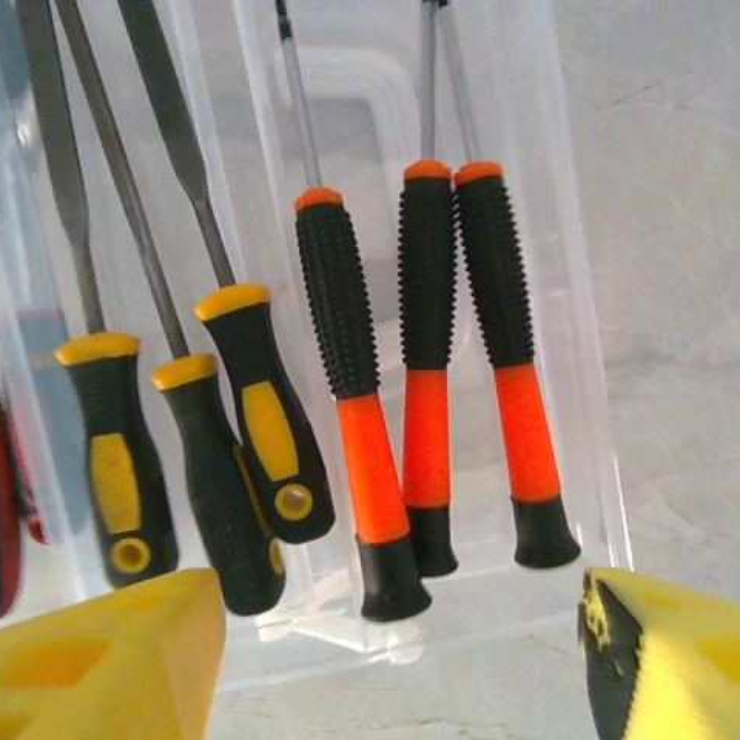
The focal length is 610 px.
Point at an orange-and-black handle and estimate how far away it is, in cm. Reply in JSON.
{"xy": [484, 216], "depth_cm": 13.6}
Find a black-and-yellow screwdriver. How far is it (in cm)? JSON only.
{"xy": [290, 478], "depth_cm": 13.6}
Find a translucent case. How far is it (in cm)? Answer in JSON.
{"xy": [358, 45], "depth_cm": 24.2}
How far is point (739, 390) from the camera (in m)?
0.267
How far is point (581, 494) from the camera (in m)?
0.269
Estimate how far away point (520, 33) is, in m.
0.245
